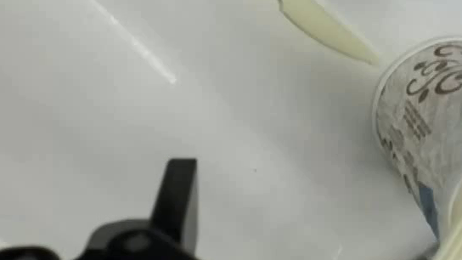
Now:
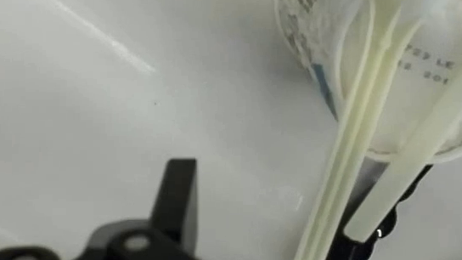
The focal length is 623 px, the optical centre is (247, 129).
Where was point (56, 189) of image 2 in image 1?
hidden
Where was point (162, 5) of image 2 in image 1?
[279, 95]
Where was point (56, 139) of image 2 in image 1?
hidden
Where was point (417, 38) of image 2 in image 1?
out of view
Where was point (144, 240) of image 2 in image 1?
on the gripper
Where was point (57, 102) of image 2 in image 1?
[172, 158]
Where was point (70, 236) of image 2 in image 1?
out of view
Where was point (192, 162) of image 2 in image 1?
on the gripper
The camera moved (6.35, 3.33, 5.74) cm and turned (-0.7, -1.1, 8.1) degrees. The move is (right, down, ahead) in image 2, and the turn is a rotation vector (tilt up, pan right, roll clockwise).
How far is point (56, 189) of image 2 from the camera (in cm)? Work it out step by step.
Same point in image 1: hidden, so can't triangulate
Estimated depth ~ 34.8 cm
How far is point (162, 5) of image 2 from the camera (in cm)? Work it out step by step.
Same point in image 1: (279, 95)
Lens distortion: small
With the camera's turn undone = (279, 95) rotated by (0.7, 1.1, -8.1) degrees = (285, 82)
Shift in x = 285 - 162 = 123 px
Pixels from centre = 285 - 247 = 38 px
Depth = (focal length * move right - pixels from centre * move ahead) / shift = (623 * 6.35 - 38 * 5.74) / 123 = (3956.05 - 218.12) / 123 = 3737.93 / 123 = 30.4 cm
